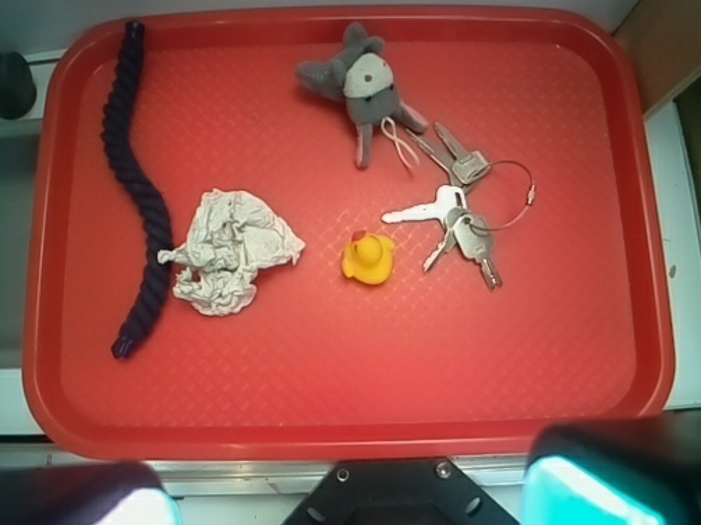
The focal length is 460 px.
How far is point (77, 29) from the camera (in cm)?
30.0
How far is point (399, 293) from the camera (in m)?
0.287
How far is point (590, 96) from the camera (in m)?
0.307
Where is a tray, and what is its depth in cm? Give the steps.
Position in the image: (351, 412)
Endpoints: (336, 7), (352, 458)
Size in the image = sqrt((352 - 336)**2 + (458 - 7)**2) = 451 px
Actual size ~ 29.0 cm
Depth = focal length * actual size / size in the image = 460 * 29.0 / 451 = 29.6 cm
